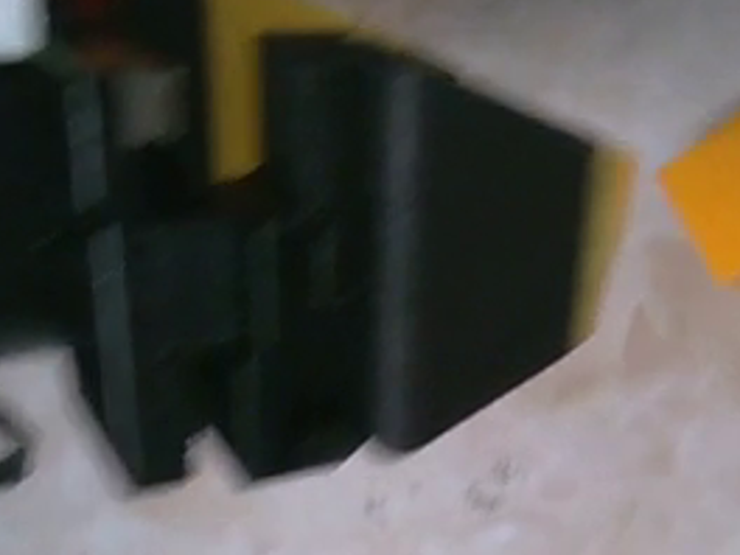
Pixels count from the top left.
Checking: how far is the surface at [517, 175] from my camera right now?
a) 10 inches
b) 6 inches
c) 2 inches
d) 4 inches
=> b
Estimate how far from the lens the surface at [102, 348] is.
a) 6 inches
b) 2 inches
c) 3 inches
d) 4 inches
=> a
Tell me which of the surface at [626, 505] and the surface at [292, 189] is more distant from the lens.
a) the surface at [626, 505]
b) the surface at [292, 189]
=> a
Which would the camera see as farther away: the surface at [15, 194] or the surface at [718, 9]?
a) the surface at [15, 194]
b) the surface at [718, 9]
=> b
Please compute the straight-line distance between the surface at [15, 194] and the surface at [718, 9].
a) 15 inches
b) 8 inches
=> b
please estimate depth for the surface at [601, 85]
a) 8 inches
b) 12 inches
=> b
Kindly provide the distance between the surface at [102, 348] and the surface at [601, 85].
a) 7 inches
b) 12 inches
=> a
